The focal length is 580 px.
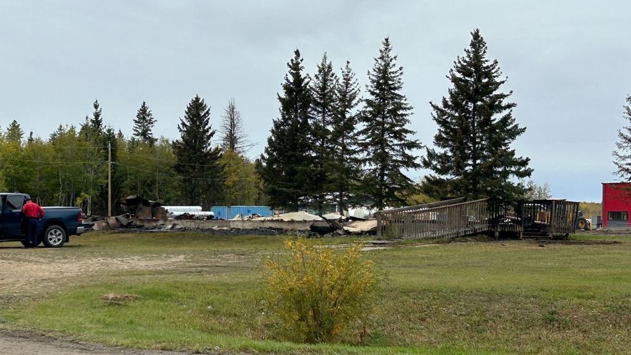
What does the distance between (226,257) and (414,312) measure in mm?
8875

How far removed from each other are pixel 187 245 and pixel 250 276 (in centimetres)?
1348

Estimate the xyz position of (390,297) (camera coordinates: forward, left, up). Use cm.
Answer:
(1212, -155, -249)

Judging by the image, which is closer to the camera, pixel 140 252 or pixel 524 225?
pixel 140 252

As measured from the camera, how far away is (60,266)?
49.9 feet

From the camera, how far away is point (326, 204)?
4844 cm

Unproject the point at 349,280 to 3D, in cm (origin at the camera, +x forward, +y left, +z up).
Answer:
(893, -53, -158)

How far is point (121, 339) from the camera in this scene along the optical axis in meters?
7.46

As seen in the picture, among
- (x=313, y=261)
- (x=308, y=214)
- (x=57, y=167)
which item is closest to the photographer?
(x=313, y=261)

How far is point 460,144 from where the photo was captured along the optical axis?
123ft

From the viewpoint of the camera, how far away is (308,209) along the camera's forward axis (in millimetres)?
52719

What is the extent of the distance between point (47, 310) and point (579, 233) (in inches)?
1571

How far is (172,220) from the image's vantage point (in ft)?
134

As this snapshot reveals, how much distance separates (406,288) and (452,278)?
2.15 metres

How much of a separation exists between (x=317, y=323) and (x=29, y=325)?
4.15m

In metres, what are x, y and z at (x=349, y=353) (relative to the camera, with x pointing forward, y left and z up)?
(7.31, -0.42, -2.21)

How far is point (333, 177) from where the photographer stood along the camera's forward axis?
4678 centimetres

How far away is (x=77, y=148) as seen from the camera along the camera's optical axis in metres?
71.9

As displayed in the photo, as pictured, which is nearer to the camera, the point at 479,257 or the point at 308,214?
the point at 479,257

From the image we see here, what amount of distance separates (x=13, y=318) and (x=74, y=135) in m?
69.8

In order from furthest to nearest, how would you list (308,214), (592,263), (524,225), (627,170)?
(627,170) > (308,214) > (524,225) > (592,263)

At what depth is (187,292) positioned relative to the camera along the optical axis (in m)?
11.8

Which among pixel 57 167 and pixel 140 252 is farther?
pixel 57 167
